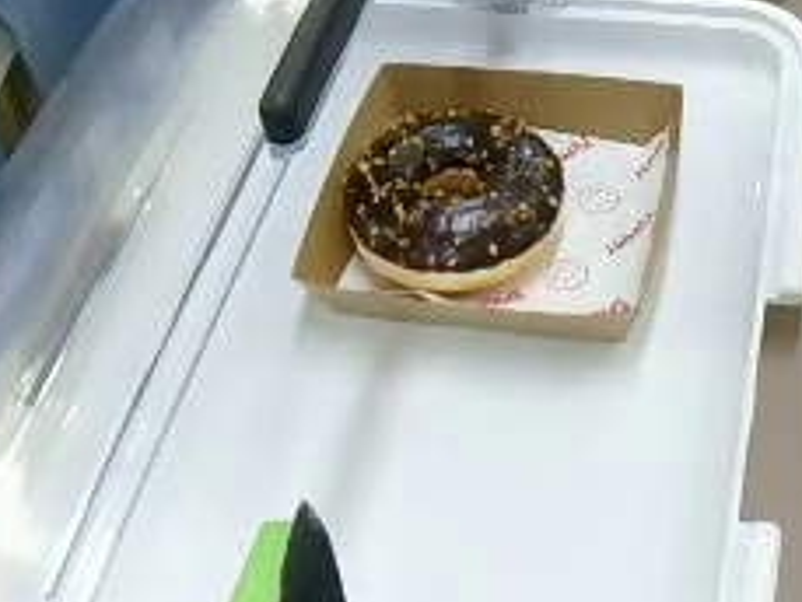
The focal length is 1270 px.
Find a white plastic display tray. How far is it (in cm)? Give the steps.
Position in the image: (527, 495)
Edges: (128, 436), (737, 498)
Span in pixels = sqrt((737 - 128)^2 + (498 - 436)^2) = 612 px
True span ≈ 23.5 cm
Distance = focal length * true span / span in pixels = 1270 * 23.5 / 612 = 48.8 cm
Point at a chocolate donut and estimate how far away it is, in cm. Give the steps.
Position in the image: (457, 187)
Edges: (344, 201), (562, 201)
Span in pixels = 562 - 344 = 218 px
True span ≈ 9.5 cm
Distance = focal length * true span / span in pixels = 1270 * 9.5 / 218 = 55.3 cm
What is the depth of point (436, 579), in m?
0.430
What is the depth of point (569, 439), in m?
0.473
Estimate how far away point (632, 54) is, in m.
0.633
